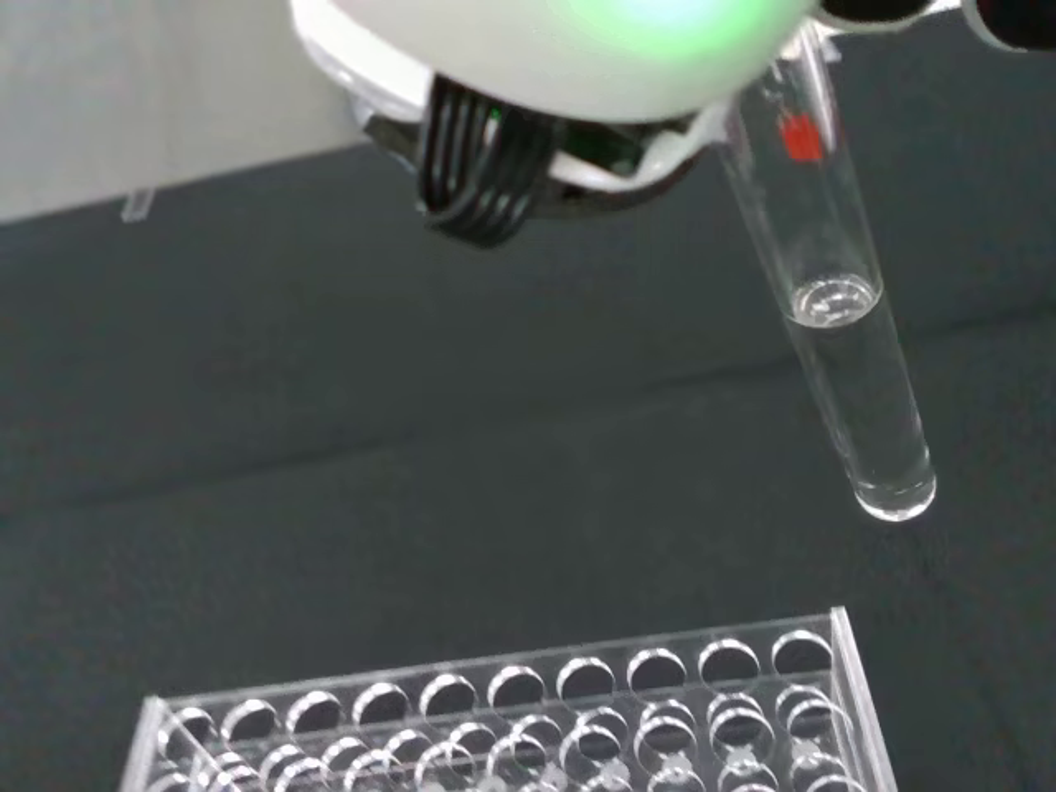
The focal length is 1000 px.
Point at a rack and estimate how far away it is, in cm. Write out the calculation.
Position in the image: (528, 720)
Edge pixels: (144, 699), (872, 699)
Size in pixels = 872 - 144 = 728 px
Physical size ≈ 25.1 cm
Depth = focal length · physical size / size in pixels = 1000 · 25.1 / 728 = 34.5 cm
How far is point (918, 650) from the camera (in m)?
0.397
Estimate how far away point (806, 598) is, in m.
0.423
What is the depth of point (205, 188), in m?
0.770
